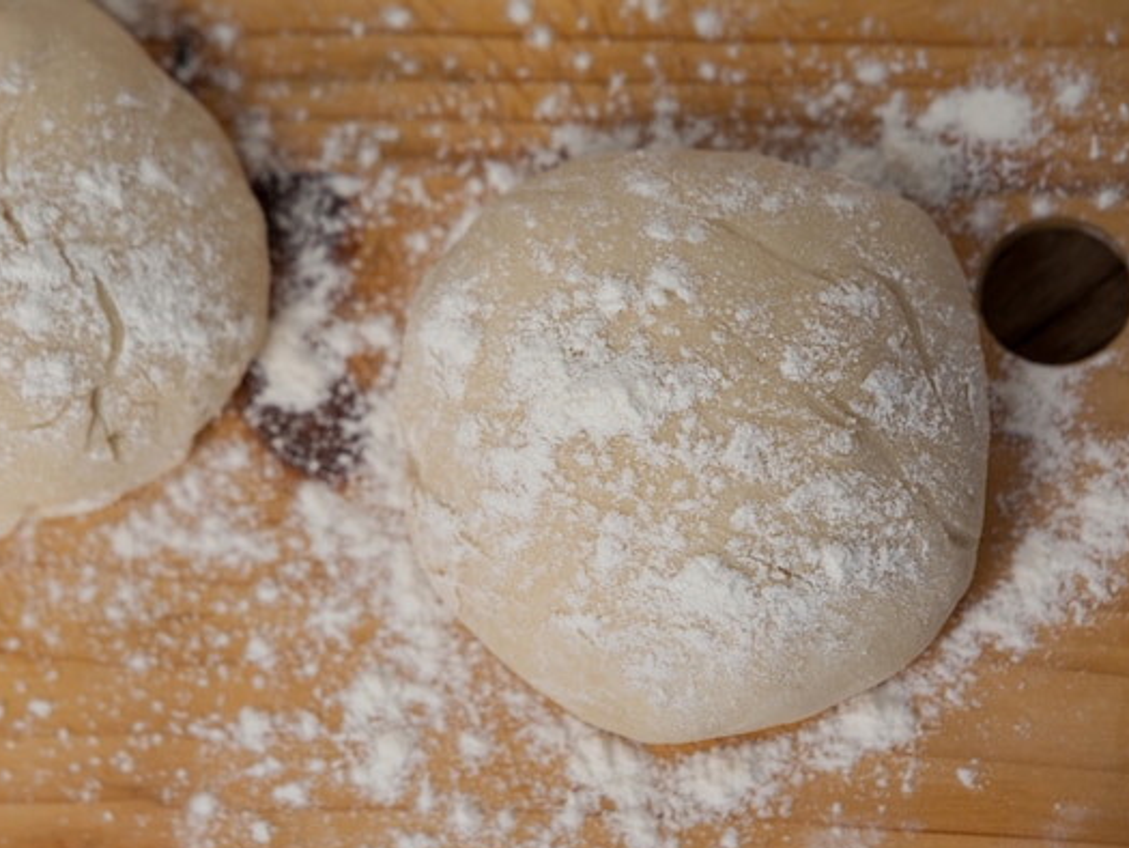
Prompt: For this image, determine the depth of the pizza dough @ (697, 440). Measure in inches. Digits only.
Response: 14.6

Prompt: Give me the width of the pizza dough @ (697, 440), please. Measure in inches. Digits only.
Response: 4.7

